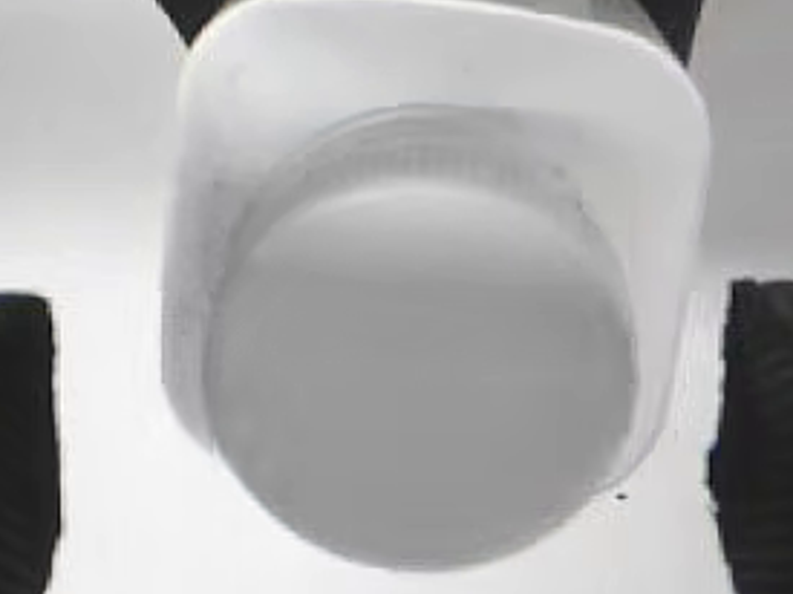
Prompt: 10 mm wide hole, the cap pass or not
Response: Nope.

